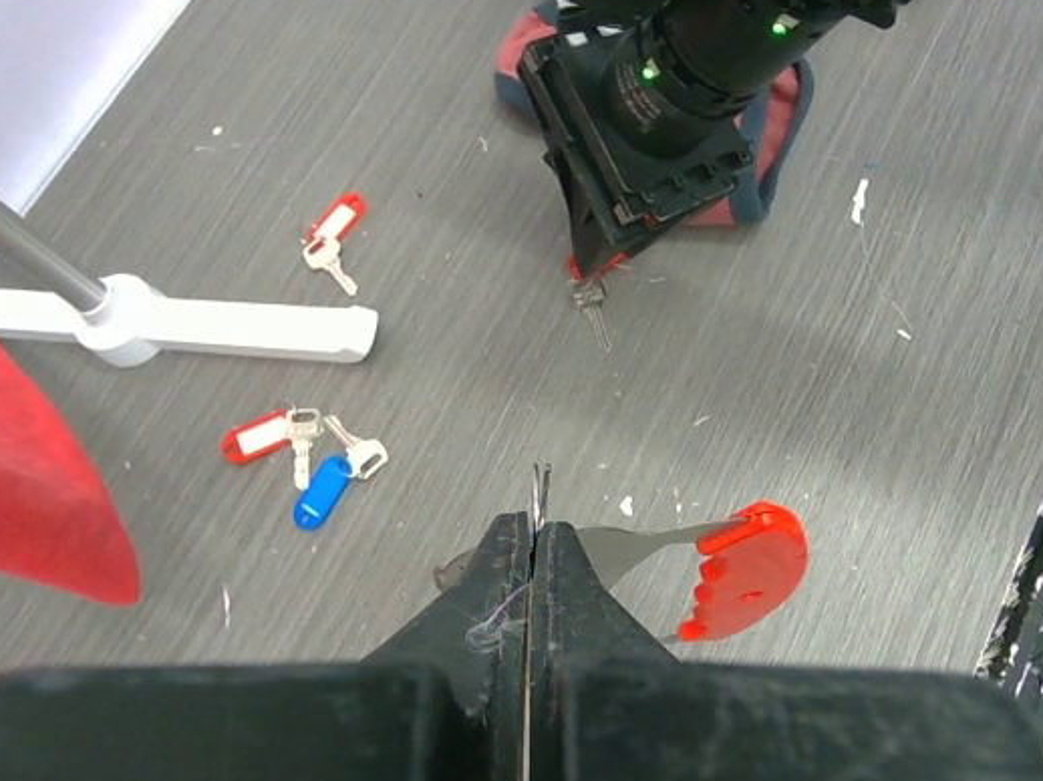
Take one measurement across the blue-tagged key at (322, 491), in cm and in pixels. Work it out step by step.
Actual size ~ 4.8 cm
Edges: (300, 528), (344, 458)
Size in pixels = sqrt((344 - 300)**2 + (528 - 458)**2) = 83 px
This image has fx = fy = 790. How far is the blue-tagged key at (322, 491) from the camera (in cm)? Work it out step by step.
Distance from the camera = focal length * actual size / size in pixels = 790 * 4.8 / 83 = 45.7 cm
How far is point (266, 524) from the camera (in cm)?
47.3
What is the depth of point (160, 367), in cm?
52.3
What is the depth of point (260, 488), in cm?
48.2
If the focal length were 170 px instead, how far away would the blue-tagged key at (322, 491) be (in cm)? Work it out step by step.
Distance from the camera = focal length * actual size / size in pixels = 170 * 4.8 / 83 = 9.8 cm
